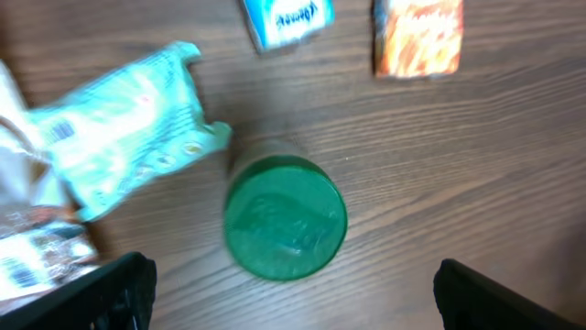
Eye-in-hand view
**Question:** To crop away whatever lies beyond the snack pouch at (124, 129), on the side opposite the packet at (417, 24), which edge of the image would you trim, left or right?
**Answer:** left

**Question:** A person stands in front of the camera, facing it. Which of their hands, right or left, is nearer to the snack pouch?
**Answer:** right

